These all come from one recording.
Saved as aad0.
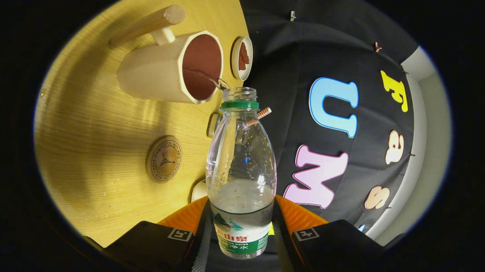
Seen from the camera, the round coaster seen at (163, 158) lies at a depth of 8.8 inches.
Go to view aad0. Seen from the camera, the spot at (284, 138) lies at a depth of 24.5 inches.
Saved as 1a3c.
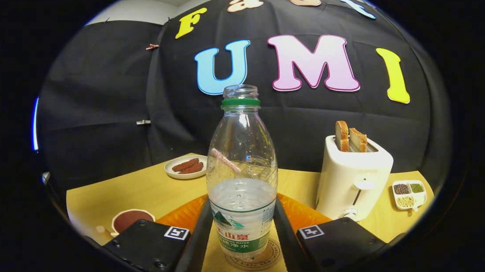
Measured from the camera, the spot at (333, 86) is 16.2 inches away.
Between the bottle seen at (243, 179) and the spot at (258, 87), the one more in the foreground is the bottle seen at (243, 179).
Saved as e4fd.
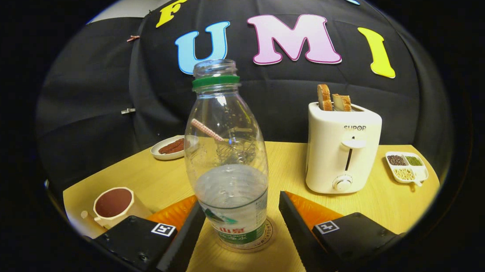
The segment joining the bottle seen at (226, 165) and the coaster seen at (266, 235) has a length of 5.6 inches.
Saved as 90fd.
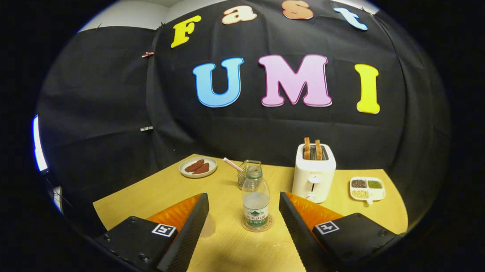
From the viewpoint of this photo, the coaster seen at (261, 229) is 11.6 inches away.
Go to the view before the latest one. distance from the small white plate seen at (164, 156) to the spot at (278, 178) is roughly 14.3 inches
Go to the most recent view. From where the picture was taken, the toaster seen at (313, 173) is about 13.2 inches away.
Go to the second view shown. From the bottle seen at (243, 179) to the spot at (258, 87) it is 20.5 inches.
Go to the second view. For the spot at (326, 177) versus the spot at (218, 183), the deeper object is the spot at (326, 177).
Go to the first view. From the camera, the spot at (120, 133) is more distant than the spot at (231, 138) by 1.4 inches.
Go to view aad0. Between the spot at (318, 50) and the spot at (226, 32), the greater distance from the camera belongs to the spot at (318, 50).
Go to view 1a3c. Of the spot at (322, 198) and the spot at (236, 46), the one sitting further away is the spot at (236, 46).
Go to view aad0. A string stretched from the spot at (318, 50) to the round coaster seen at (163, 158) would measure 36.6 inches.
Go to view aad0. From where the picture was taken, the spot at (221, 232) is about 4.0 inches away.
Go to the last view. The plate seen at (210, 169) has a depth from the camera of 26.1 inches.
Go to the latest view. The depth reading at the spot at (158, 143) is 39.5 inches.
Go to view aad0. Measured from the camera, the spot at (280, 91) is 25.0 inches away.
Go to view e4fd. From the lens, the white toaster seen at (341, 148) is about 6.3 inches away.
